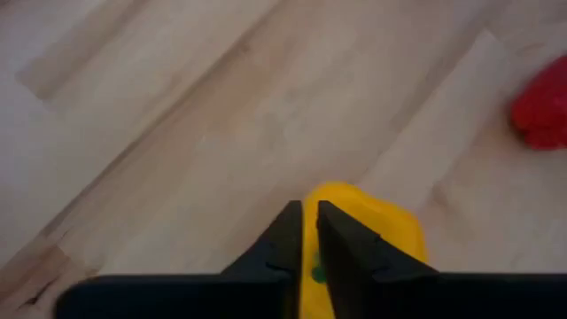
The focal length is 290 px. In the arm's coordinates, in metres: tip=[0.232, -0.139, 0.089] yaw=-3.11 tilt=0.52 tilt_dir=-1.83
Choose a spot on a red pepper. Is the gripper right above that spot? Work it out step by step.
Red pepper: pixel (540, 105)
Where the gripper would land: (278, 208)
Error right in the picture ≈ 0.176 m
Error up in the picture ≈ 0.070 m
Picture right, in the arm's axes = (cos(yaw), sin(yaw)) = (cos(-3.11), sin(-3.11)) = (-1.000, -0.032)
Picture up, in the arm's axes = (-sin(yaw), cos(yaw)) = (0.032, -1.000)
Move = error right · picture right + error up · picture up = 0.176 · (-1.000, -0.032) + 0.070 · (0.032, -1.000) = (-0.174, -0.076) m
New position = tip + move = (0.232, -0.139) + (-0.174, -0.076) = (0.058, -0.215) m
Length of the move = √((-0.174)² + (-0.076)²) = 0.190 m
Lined up (within 0.02 m)? 0.190 ≥ 0.02, so no
